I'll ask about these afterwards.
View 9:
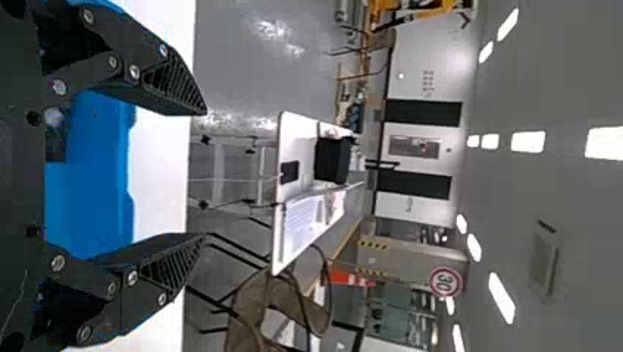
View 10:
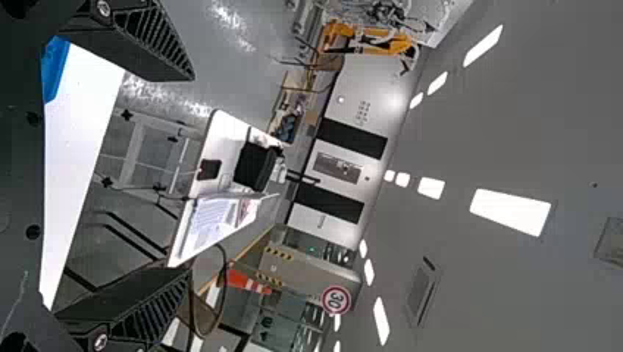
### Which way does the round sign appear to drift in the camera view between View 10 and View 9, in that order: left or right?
Right.

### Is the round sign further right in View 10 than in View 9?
No.

